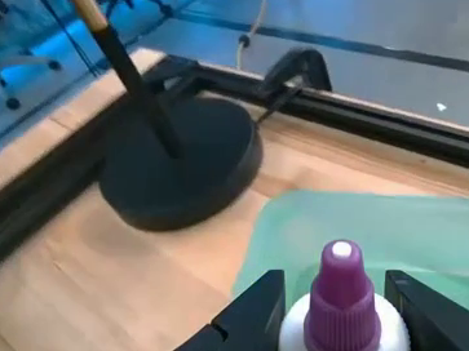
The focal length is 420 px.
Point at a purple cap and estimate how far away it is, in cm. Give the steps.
Pixel: (341, 324)
Opposite edges: (310, 304), (374, 304)
Apparent size = 374 - 310 = 64 px
Physical size ≈ 1.2 cm
Distance from the camera = focal length · physical size / apparent size = 420 · 1.2 / 64 = 7.9 cm
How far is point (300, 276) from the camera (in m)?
0.300
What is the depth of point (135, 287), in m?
0.329
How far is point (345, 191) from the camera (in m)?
0.340
